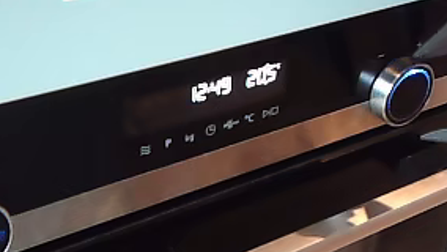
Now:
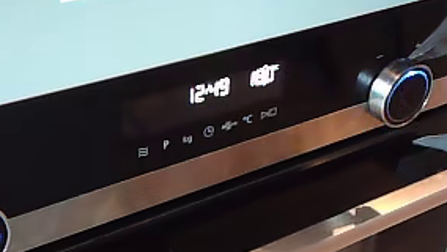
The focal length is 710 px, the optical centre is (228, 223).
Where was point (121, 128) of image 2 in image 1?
[123, 127]
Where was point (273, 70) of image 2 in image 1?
[275, 68]
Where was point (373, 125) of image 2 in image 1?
[375, 124]
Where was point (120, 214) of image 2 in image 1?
[122, 213]
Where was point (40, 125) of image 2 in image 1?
[41, 123]
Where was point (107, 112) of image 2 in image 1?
[109, 111]
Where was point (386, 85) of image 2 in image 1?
[387, 84]
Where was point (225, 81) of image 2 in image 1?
[227, 79]
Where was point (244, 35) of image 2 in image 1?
[245, 34]
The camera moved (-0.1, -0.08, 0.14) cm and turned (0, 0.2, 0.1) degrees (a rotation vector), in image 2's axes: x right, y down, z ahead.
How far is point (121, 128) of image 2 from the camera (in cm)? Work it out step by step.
In image 1: (123, 127)
Lens distortion: small
Corrected for the turn = (123, 127) rotated by (0, -0.2, -0.1) degrees = (120, 127)
Parallax in x = 120 - 121 = -1 px, too small to triangulate
Estimated depth ≈ 42.7 cm
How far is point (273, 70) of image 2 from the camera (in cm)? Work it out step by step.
In image 1: (275, 68)
Lens distortion: small
Corrected for the turn = (275, 68) rotated by (0, -0.2, -0.1) degrees = (272, 68)
Parallax in y = 68 - 70 = -2 px, too small to triangulate
Estimated depth ≈ 47.1 cm
